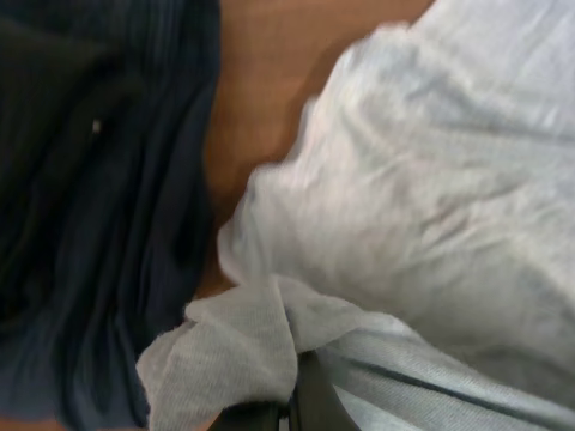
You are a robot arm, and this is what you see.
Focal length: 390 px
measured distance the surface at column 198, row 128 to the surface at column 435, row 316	14.4 cm
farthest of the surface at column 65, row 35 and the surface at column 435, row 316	the surface at column 65, row 35
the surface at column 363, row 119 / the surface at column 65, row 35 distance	16.6 cm
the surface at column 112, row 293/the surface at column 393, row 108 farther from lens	the surface at column 393, row 108
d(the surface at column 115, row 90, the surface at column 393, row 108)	14.0 cm
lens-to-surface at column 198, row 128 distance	19.7 cm
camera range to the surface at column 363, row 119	20.7 cm
